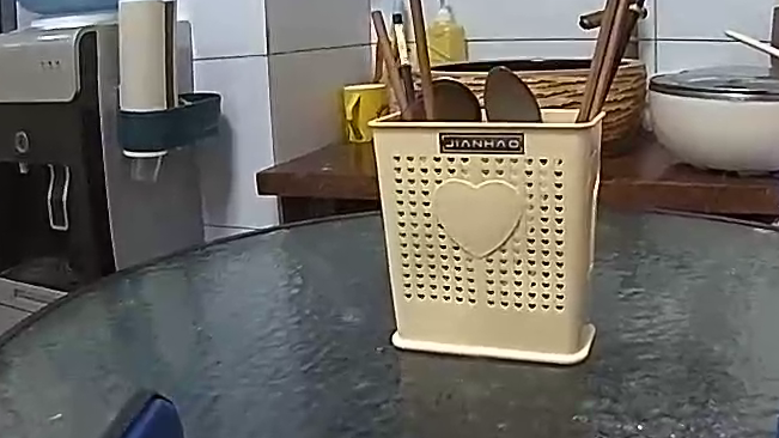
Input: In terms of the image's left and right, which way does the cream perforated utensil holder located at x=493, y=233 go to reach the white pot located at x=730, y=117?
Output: right
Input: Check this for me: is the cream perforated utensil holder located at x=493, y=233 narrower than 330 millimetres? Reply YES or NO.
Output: YES
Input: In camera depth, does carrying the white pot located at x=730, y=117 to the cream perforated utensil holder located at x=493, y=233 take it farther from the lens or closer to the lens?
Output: closer
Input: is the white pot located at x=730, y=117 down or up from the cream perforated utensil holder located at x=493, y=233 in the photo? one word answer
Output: up
